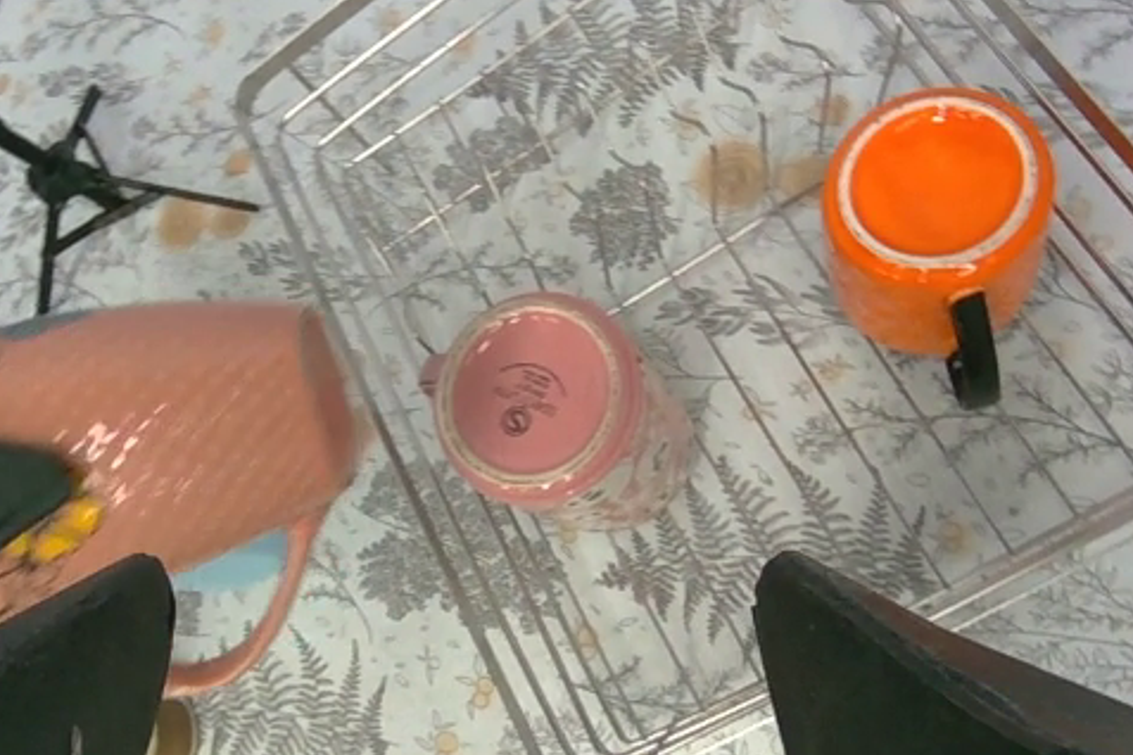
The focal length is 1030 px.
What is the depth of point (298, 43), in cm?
53.1
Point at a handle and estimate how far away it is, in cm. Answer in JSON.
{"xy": [972, 362], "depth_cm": 39.5}
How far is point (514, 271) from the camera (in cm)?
57.9
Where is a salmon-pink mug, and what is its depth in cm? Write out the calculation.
Location: (559, 416)
Edge pixels: (474, 485), (640, 359)
Apparent span = sqrt((640 - 474)**2 + (485 - 359)**2) = 208 px
True span ~ 8.0 cm
Distance from the camera = focal length * true span / apparent span = 1030 * 8.0 / 208 = 39.6 cm
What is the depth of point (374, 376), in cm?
60.4
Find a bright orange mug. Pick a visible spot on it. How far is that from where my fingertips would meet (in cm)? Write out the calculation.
Where the fingertips would meet: at (462, 577), depth ~ 14.9 cm
Bright orange mug: at (937, 188), depth ~ 38.9 cm
Forward = object depth - fingertip depth = 38.9 - 14.9 = 24.0 cm
Right of the fingertips ~ 17.9 cm
Down from the fingertips ~ -11.8 cm
Total distance = sqrt(forward**2 + right**2 + down**2) = sqrt(24.0**2 + 17.9**2 + (-11.8)**2) = 32.2 cm
